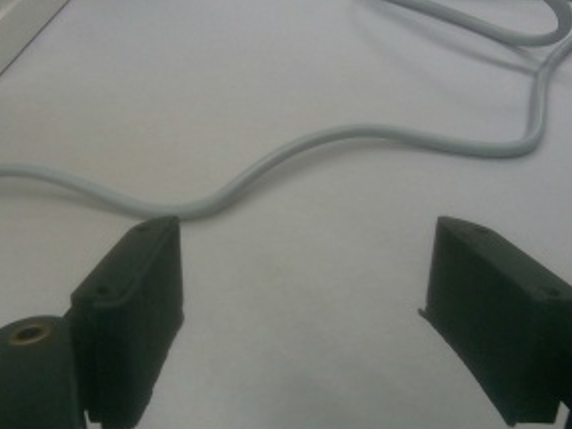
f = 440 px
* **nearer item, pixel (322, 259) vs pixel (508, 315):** Pixel (508, 315)
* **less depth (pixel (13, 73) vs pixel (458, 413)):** Pixel (458, 413)
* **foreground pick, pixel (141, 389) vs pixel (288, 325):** Pixel (141, 389)
